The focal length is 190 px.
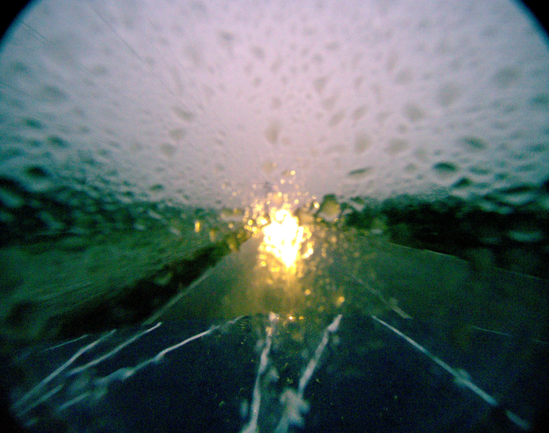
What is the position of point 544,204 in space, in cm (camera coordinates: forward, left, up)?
(1338, -1865, 100)

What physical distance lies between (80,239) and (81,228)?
15332 millimetres

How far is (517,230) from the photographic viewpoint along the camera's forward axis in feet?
42.9

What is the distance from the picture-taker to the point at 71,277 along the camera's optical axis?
51.4 feet

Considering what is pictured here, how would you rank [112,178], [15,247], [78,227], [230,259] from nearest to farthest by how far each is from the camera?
[230,259]
[15,247]
[78,227]
[112,178]

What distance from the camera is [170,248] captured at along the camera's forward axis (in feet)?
94.6

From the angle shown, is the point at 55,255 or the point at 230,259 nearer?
the point at 230,259

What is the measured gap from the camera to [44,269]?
18.3 metres

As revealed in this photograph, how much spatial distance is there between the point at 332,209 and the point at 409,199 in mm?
15846

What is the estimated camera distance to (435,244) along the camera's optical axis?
12.7 meters

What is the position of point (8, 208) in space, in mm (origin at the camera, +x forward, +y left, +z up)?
(35783, 49624, 1947)

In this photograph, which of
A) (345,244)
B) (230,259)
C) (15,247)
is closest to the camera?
(230,259)

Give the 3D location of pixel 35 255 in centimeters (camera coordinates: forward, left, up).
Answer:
(2482, 3092, -476)

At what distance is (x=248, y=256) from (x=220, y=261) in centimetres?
123

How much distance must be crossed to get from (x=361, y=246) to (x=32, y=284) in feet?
75.7

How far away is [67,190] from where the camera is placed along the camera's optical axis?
166 feet

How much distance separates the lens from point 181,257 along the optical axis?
22.3 meters

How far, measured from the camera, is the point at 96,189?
2164 inches

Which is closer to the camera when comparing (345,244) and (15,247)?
(345,244)

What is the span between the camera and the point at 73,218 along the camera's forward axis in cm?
5181

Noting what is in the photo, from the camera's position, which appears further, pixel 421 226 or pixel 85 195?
pixel 85 195

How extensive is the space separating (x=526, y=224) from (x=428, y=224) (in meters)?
8.01

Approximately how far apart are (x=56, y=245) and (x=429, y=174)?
51.1 metres
